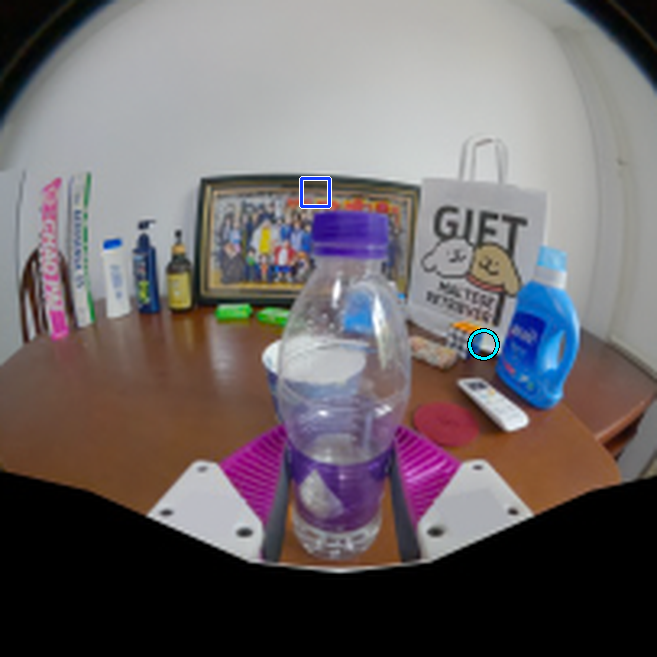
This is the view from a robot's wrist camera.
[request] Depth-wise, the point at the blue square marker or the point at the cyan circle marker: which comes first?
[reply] the point at the cyan circle marker
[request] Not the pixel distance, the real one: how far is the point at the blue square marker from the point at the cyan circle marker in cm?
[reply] 54.8 cm
